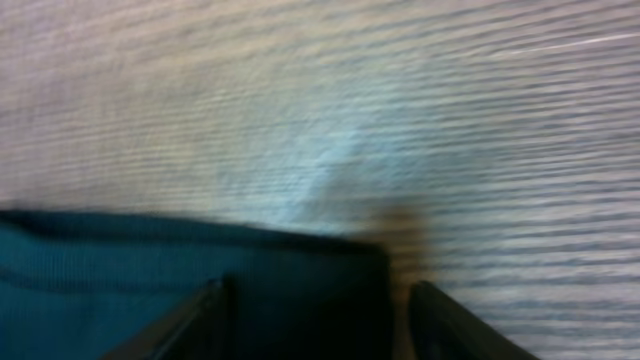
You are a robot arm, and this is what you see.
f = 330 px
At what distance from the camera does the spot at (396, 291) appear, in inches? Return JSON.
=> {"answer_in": 4.1}
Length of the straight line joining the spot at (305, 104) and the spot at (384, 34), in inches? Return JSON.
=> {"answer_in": 1.5}
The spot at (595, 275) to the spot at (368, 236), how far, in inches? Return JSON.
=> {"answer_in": 2.7}
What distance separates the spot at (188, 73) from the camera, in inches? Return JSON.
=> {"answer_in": 5.0}
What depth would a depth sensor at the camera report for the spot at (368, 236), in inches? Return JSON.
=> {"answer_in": 4.3}
